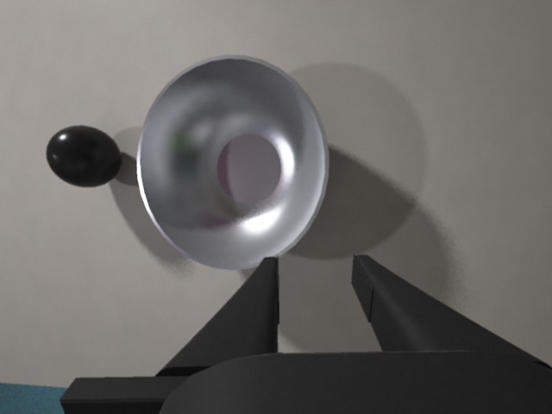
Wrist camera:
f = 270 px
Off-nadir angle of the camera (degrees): 18
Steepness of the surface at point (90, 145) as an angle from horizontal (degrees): 63
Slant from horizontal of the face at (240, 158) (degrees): 0
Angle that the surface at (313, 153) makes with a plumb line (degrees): 35
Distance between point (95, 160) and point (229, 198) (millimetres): 140
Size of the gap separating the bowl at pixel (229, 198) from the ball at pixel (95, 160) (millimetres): 62
